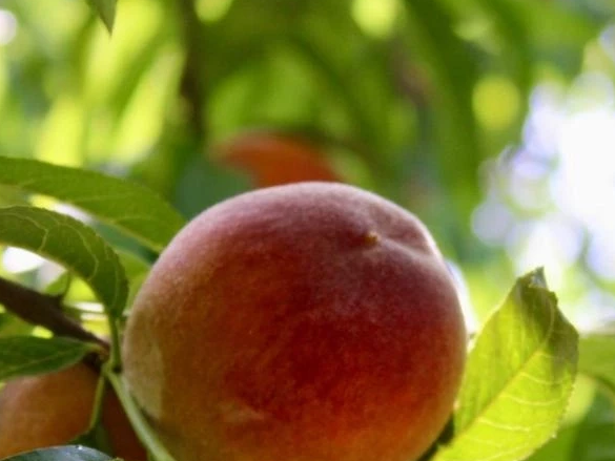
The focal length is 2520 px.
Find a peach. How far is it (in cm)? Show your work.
Location: (299, 347)
Edge pixels: (157, 423), (443, 266)
Size in pixels = sqrt((443 - 157)**2 + (423 - 266)**2) = 326 px
Real size ~ 6.9 cm
Depth = focal length * real size / size in pixels = 2520 * 6.9 / 326 = 53.3 cm
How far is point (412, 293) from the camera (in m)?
0.54
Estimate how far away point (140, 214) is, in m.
0.58
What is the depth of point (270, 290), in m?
0.53
